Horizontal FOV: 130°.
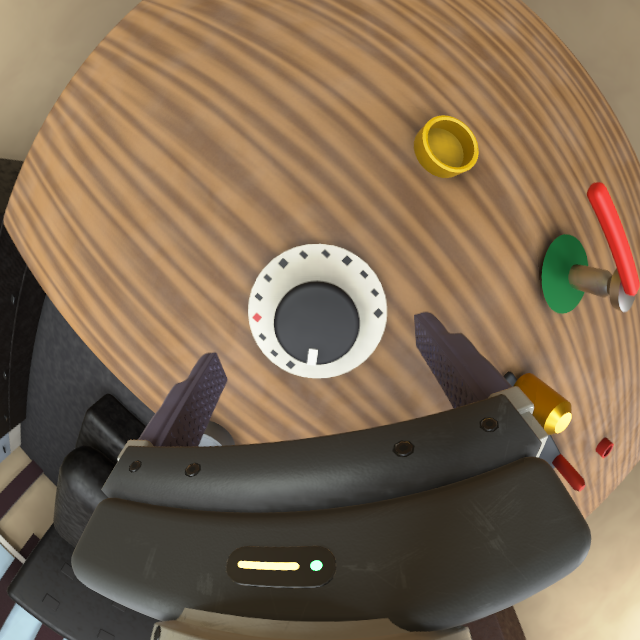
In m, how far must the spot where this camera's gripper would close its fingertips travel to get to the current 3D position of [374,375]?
0.11

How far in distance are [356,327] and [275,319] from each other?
0.06 metres

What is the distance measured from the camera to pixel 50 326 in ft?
3.48

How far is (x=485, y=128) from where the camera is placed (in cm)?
17.7

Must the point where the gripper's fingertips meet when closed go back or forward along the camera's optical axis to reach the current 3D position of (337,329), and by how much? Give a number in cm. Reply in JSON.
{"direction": "forward", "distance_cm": 3.9}

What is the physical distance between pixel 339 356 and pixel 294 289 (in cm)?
5.6

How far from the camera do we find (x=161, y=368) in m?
0.24

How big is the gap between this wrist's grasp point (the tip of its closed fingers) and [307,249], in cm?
8.7

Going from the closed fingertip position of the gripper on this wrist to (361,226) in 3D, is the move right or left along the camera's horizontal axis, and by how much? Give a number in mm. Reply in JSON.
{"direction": "right", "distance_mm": 34}

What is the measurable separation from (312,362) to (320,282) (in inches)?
2.19

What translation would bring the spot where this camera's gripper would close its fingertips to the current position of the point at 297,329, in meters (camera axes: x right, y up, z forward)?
(-0.013, 0.010, 0.039)

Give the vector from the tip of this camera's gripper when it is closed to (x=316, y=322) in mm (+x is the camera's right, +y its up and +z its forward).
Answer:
(0, 15, 37)

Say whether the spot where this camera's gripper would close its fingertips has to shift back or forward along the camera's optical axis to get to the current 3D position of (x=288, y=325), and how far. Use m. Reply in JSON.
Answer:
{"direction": "forward", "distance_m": 0.038}

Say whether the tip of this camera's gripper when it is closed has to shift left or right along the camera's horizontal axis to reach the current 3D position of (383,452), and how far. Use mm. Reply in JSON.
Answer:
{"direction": "right", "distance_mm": 16}

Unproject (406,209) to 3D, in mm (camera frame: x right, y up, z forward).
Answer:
(68, 86, 201)

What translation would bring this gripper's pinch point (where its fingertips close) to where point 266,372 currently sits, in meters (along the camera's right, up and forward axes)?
(-0.044, -0.030, 0.088)

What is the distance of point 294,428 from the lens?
25.6cm

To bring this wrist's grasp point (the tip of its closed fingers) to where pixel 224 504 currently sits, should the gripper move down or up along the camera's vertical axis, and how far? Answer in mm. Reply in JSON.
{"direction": "down", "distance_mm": 23}

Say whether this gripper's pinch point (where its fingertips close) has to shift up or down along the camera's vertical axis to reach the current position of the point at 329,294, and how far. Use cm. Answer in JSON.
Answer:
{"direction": "up", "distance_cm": 3.3}

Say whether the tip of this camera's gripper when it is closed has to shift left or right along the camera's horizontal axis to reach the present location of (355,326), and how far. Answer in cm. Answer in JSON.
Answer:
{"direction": "right", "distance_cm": 2.7}
